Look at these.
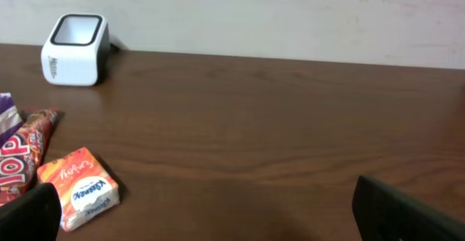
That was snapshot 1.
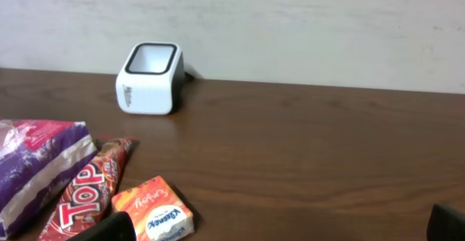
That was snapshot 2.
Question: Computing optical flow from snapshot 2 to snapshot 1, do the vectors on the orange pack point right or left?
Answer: left

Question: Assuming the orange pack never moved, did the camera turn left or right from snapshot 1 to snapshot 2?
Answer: left

